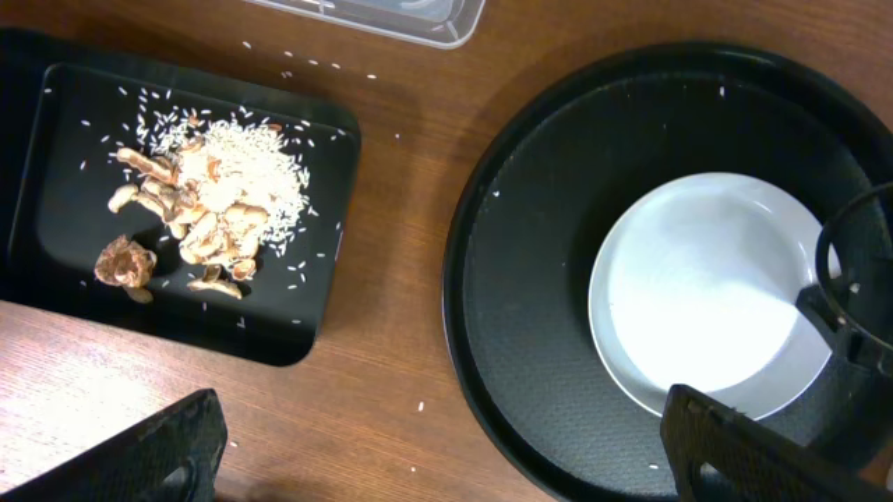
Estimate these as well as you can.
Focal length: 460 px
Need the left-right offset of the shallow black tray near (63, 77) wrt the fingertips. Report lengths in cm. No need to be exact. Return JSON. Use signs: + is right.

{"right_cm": -30}

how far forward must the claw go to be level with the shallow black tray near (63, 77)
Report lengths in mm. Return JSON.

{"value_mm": 299}

